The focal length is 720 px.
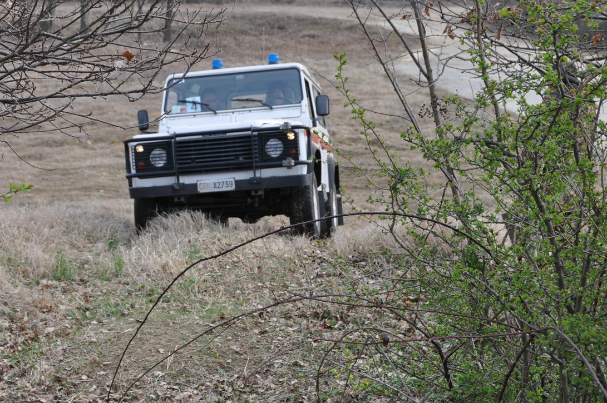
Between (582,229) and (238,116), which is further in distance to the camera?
(238,116)

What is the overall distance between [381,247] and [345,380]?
2.81 meters

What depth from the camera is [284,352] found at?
3937 millimetres

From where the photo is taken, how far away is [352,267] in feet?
19.9

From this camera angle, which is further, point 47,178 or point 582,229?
point 47,178

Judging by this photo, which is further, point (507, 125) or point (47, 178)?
point (47, 178)

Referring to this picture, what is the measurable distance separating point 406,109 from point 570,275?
112 cm

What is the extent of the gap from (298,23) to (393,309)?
34732 millimetres

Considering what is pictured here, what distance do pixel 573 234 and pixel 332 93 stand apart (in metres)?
25.1

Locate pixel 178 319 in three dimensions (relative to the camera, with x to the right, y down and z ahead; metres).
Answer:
(-0.97, 0.91, 5.49)

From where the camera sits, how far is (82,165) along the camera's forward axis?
1799 cm

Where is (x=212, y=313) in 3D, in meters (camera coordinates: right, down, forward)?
(-0.71, 0.87, 5.58)

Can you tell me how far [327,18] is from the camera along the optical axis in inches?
1435

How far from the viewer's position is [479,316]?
110 inches

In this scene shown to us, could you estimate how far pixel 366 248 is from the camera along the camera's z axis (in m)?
6.93

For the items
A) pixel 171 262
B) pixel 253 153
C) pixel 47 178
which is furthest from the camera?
pixel 47 178

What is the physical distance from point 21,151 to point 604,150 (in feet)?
64.8

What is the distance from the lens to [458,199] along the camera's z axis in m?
3.21

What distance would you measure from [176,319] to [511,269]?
323 cm

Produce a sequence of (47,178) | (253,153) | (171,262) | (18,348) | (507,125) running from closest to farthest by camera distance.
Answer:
(507,125), (18,348), (171,262), (253,153), (47,178)

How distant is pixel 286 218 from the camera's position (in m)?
11.1

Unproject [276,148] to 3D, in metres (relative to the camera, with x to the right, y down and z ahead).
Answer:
(-0.29, -0.57, 7.69)

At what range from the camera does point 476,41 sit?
3.23 m
